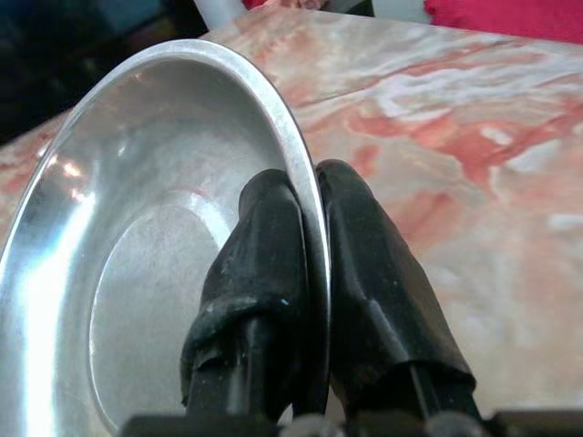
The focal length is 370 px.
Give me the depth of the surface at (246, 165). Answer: 12.7 cm
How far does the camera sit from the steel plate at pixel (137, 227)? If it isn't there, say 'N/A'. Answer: 16.7 cm
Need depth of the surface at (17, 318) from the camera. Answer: 17.0 cm
